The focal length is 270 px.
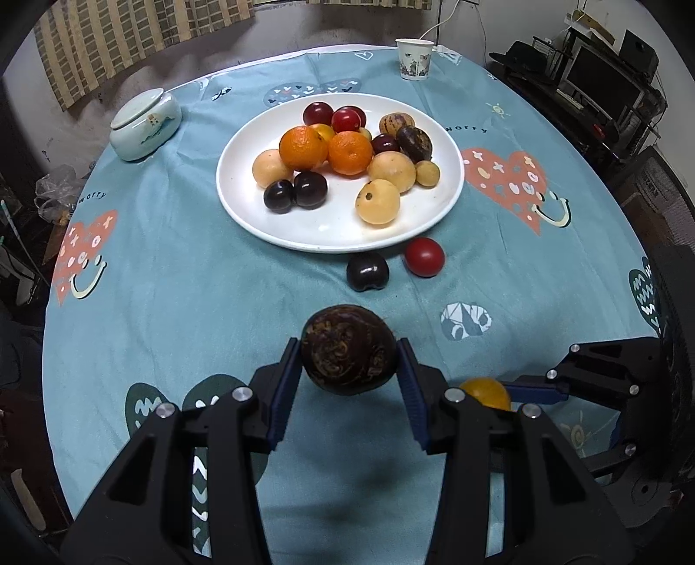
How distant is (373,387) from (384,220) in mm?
144

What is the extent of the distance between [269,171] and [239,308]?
130mm

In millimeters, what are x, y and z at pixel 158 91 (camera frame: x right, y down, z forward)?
(-310, -302, 272)

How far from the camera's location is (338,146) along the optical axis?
230 mm

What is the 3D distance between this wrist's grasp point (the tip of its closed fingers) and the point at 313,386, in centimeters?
6.8

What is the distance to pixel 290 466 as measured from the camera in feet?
0.49

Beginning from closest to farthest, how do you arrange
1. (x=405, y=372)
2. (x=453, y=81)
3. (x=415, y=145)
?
(x=405, y=372) < (x=415, y=145) < (x=453, y=81)

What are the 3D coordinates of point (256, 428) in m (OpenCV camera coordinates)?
(-0.027, 0.045, 0.066)

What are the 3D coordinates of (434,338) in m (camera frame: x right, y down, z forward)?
(0.067, 0.048, 0.195)

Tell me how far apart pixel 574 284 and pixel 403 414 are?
0.23 metres

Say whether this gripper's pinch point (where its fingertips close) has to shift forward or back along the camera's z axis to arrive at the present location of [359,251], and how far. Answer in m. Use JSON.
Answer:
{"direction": "forward", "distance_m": 0.061}

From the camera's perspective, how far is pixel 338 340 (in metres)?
0.11

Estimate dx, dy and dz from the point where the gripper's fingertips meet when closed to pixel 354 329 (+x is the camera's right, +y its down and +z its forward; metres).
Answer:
(0.003, -0.013, -0.023)

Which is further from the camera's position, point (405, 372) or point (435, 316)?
point (435, 316)

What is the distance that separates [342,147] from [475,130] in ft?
0.75

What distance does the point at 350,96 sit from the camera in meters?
0.30

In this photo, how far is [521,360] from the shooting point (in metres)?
0.18

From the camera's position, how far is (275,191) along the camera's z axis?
220mm

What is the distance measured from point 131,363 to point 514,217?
0.41m

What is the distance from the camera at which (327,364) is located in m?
0.10

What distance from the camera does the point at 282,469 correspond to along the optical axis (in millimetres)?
148

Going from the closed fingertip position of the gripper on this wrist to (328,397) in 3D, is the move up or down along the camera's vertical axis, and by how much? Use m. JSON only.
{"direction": "down", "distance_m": 0.051}

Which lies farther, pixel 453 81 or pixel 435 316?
pixel 453 81

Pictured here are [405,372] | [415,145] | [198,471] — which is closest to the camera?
[405,372]

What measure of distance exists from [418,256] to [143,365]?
9.98 inches

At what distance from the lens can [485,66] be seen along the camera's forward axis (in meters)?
0.90
